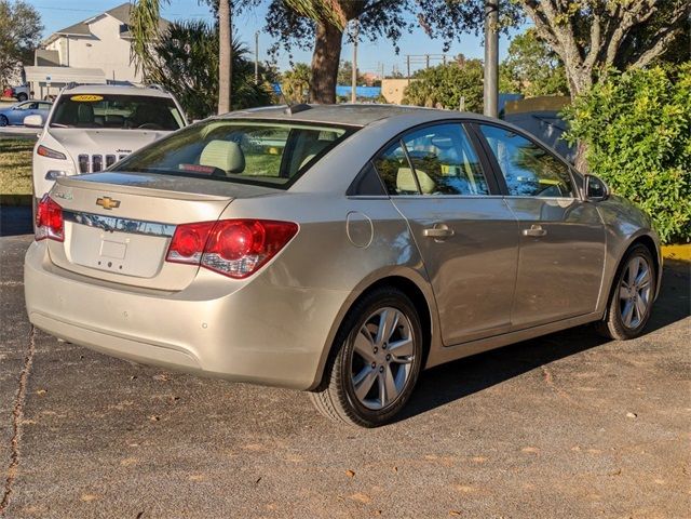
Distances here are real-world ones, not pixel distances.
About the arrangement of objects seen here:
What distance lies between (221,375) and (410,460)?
0.97 meters

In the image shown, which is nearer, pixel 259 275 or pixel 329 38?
pixel 259 275

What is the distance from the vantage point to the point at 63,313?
15.8 ft

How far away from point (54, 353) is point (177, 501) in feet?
8.15

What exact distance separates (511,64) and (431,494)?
53881 mm

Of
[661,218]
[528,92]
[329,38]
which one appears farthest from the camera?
[528,92]

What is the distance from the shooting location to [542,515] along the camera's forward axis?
402 cm

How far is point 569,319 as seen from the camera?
634cm

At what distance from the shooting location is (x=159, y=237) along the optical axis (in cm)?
452

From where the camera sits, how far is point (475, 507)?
407cm

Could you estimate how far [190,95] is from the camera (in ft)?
74.0

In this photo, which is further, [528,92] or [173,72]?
[528,92]

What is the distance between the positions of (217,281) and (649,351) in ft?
12.1

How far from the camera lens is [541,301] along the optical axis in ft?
19.7

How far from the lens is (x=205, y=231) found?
439 centimetres

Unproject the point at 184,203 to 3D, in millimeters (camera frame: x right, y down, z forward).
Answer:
(-733, -252, 4457)

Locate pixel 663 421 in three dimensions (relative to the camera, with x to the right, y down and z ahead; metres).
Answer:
(1.72, 0.88, 5.32)

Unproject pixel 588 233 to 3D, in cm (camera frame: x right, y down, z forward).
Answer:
(159, -17, 639)

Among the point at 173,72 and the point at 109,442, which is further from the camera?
the point at 173,72

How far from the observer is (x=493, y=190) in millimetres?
5758

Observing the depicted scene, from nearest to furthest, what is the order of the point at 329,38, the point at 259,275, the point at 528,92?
the point at 259,275 → the point at 329,38 → the point at 528,92

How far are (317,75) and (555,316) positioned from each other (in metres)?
14.4

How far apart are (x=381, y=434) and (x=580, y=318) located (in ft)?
6.84
